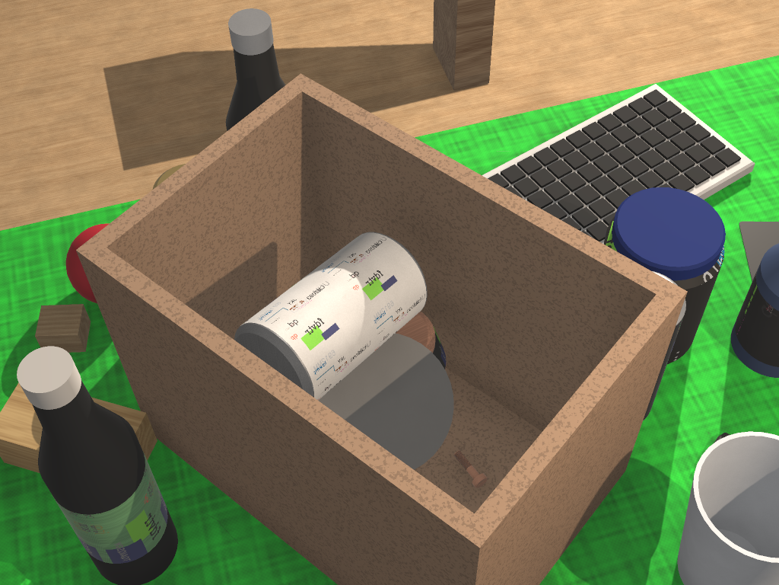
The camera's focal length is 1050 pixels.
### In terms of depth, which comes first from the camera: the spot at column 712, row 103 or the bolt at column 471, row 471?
The bolt at column 471, row 471.

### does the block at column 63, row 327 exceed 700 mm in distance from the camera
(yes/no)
Yes.

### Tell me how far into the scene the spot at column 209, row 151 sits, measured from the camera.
676 mm.

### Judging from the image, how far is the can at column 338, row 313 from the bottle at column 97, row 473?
170 mm.

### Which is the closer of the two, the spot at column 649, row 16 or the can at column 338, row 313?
The can at column 338, row 313.

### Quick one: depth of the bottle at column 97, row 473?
614 mm.

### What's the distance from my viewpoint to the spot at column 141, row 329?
645 mm.

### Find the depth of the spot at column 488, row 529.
516 mm.

